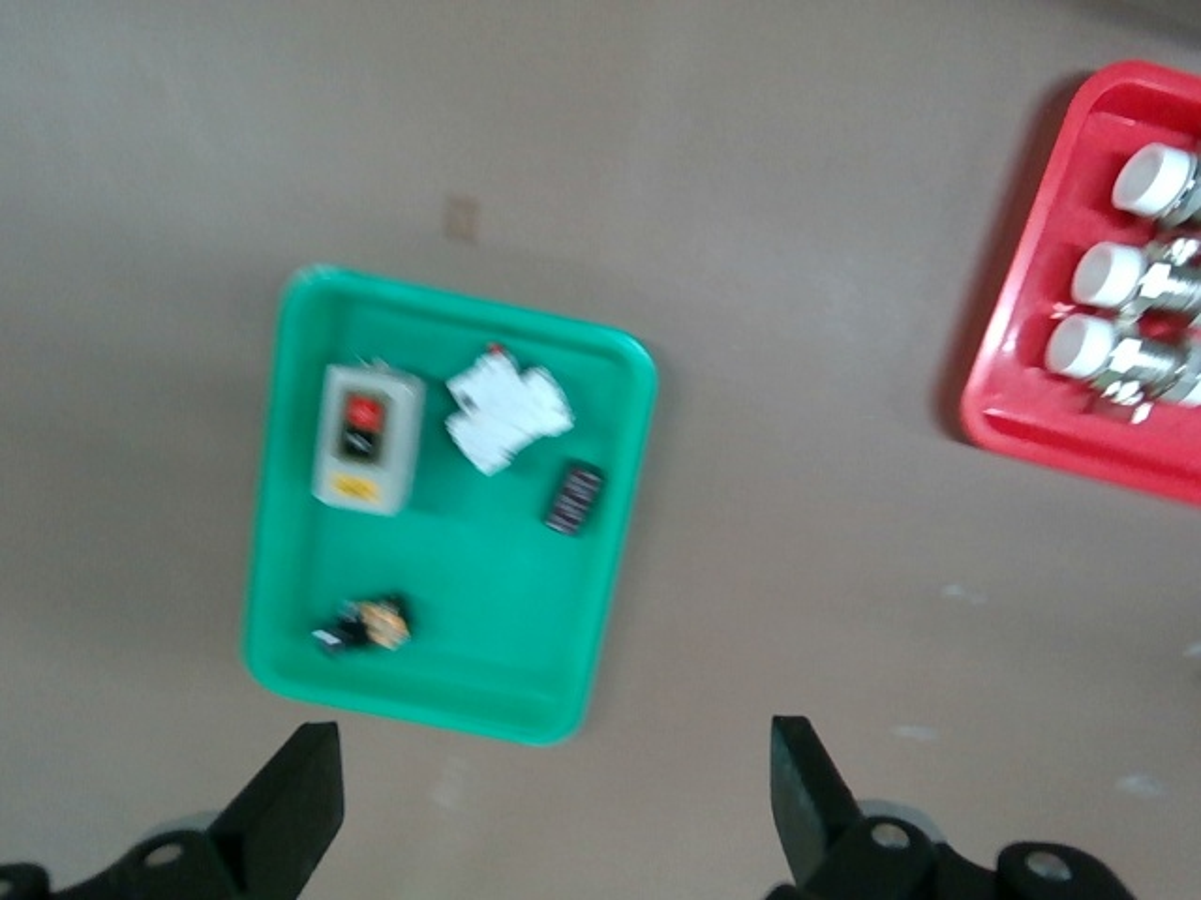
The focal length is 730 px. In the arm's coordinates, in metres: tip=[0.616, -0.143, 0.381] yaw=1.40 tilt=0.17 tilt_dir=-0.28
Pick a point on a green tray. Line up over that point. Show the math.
Green tray: at (511, 595)
Where the gripper would land: (600, 412)
Offset right in the picture ≈ -0.073 m
Offset up in the picture ≈ -0.145 m
Picture right, in the arm's axes = (cos(yaw), sin(yaw)) = (cos(1.40), sin(1.40)) = (0.170, 0.985)
Picture up, in the arm's axes = (-sin(yaw), cos(yaw)) = (-0.985, 0.170)
Move = offset right × picture right + offset up × picture up = -0.073 × (0.170, 0.985) + (-0.145) × (-0.985, 0.170) = (0.130, -0.097) m
Target = tip + move = (0.616, -0.143) + (0.130, -0.097) = (0.746, -0.240) m
Distance to move = √(0.130² + (-0.097)²) = 0.162 m
Lined up before moving (within 0.02 m)? 0.162 ≥ 0.02, so no
